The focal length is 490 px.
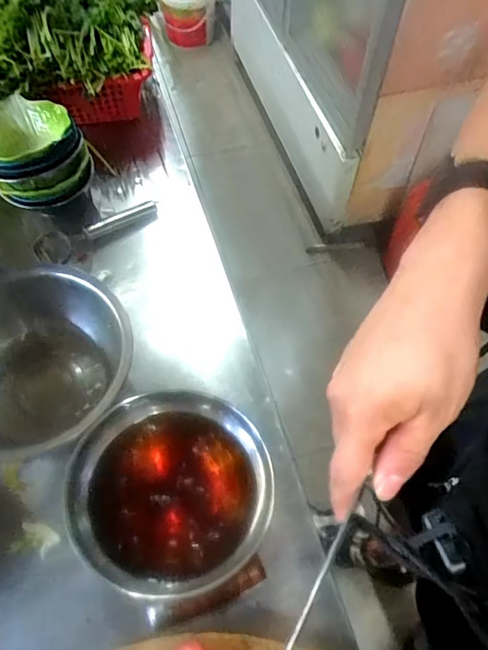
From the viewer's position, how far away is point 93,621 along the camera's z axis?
42.5cm

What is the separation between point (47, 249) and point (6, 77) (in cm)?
21.1

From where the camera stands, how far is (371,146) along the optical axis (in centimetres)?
142.8

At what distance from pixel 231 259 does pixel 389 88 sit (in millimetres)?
670

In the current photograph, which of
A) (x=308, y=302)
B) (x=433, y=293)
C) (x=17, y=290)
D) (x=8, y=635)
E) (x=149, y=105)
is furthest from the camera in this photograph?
(x=308, y=302)

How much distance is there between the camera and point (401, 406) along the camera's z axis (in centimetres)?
24.8

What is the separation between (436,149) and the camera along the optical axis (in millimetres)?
1458

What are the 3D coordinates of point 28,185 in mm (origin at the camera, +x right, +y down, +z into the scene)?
(-256, -166, 598)

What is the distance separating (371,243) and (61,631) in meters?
1.506

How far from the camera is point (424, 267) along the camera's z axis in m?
0.268

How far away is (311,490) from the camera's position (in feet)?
4.105

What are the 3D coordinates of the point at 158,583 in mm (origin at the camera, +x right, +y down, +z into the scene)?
(-70, 211, 390)

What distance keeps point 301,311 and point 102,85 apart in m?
1.003

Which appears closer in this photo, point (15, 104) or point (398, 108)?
point (15, 104)

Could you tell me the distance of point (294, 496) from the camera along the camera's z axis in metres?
0.489

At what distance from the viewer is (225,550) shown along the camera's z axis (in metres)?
0.410

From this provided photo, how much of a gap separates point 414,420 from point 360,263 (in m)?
1.492

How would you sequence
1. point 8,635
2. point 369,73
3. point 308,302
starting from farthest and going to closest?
point 308,302
point 369,73
point 8,635

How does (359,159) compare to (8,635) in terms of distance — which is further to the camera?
(359,159)

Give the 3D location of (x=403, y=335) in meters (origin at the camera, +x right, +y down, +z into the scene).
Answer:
(0.081, 0.005, 0.251)

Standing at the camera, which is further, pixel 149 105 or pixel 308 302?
pixel 308 302

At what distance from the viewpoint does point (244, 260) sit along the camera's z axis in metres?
1.659

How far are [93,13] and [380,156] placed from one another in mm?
962
